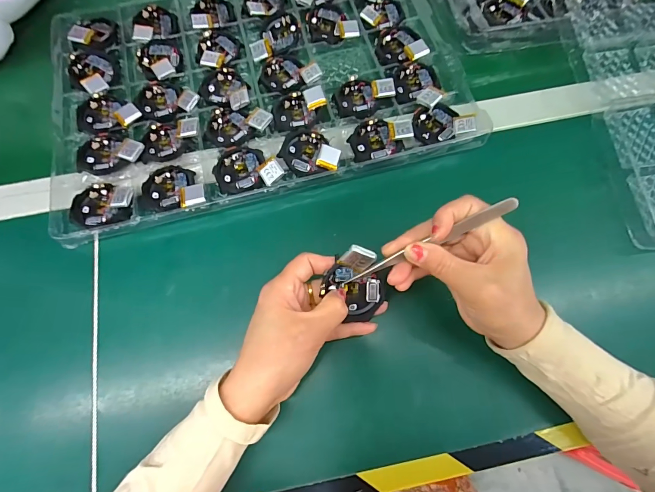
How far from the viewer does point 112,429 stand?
0.281 m

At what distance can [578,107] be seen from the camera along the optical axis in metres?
0.356

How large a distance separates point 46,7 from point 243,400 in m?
0.572

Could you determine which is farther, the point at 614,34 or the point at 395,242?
the point at 614,34

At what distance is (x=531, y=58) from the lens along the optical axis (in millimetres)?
432

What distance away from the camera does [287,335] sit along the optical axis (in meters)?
0.227

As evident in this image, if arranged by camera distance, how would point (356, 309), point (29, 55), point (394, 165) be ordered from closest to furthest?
point (356, 309), point (394, 165), point (29, 55)

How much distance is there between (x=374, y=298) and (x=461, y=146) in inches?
7.80

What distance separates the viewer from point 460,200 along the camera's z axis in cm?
22.9

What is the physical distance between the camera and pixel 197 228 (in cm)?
32.9

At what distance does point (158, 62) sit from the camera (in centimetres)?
39.4

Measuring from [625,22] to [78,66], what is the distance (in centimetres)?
60.5

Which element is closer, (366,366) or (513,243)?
(513,243)

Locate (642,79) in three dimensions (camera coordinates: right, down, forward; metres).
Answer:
(0.328, -0.173, 0.353)

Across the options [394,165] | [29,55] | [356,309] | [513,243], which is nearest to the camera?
[513,243]

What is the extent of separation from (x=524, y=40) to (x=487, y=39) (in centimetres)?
4.7

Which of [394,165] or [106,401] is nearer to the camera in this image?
[106,401]

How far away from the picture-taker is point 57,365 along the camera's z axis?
0.483 meters

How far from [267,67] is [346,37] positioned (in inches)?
4.05

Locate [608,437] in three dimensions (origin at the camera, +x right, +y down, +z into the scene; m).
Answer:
(0.203, 0.138, 0.246)

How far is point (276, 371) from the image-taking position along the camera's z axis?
22.2cm

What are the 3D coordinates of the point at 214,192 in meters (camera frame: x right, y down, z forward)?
(-0.113, -0.053, 0.339)

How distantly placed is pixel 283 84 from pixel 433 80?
0.167m
